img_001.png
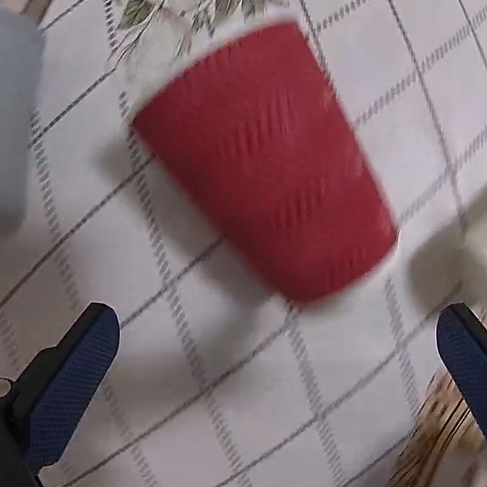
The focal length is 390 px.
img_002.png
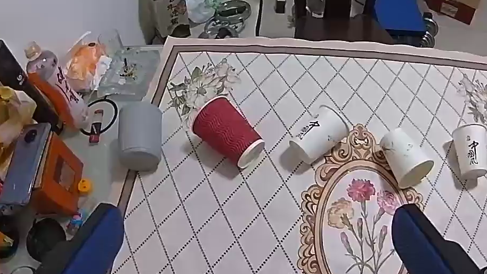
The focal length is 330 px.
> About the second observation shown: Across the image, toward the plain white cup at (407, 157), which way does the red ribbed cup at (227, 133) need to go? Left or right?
Right
